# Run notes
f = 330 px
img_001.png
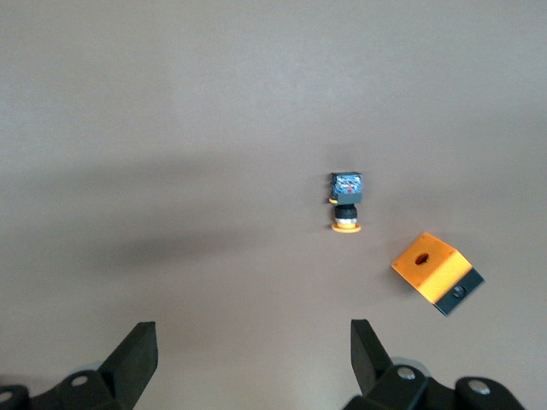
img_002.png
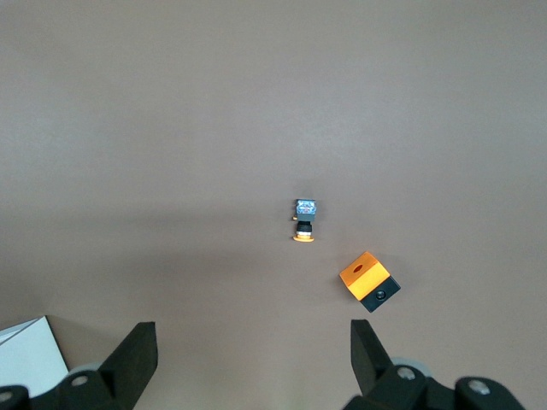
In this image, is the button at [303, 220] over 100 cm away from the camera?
nope

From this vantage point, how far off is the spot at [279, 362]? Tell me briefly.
Approximately 66.7 cm.

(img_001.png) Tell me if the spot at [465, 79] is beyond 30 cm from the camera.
yep

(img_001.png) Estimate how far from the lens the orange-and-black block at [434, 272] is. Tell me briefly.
About 41.2 cm from the camera.

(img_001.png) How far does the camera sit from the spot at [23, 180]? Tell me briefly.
Estimated at 39.3 cm.

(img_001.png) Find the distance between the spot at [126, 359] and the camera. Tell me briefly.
That's 11.9 cm.

